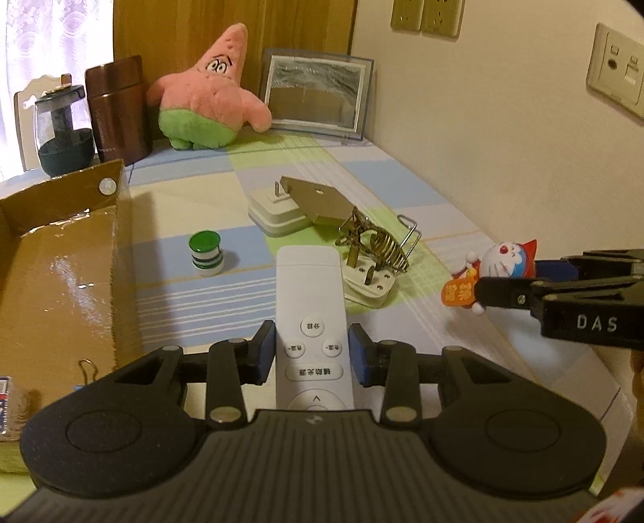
Hey, which is nearer the camera, the binder clip near 88,368 or the brown flask near 119,108?
=> binder clip
From where the camera is, is the white remote control near 310,305 the more distant one compared to the pink star plush near 209,88? (Y/N)
=> N
please estimate depth for the brown card near 317,203
(Unit: mm)
=> 333
How far back from the lens is the white plug adapter near 278,211, in mm?
=> 315
Looking at this photo, would you say the spot at pixel 314,20 is nearer to the camera than the spot at pixel 261,312? (Y/N)
=> N
Distance, the brown flask near 119,108 to the white remote control near 310,305, in mm?
=> 477
I'd like to know which is nearer the camera: the spot at pixel 206,307 or the spot at pixel 403,376.
=> spot at pixel 403,376
Between the open cardboard box near 60,257 and the spot at pixel 377,274, how far is it, in mm?
=> 354
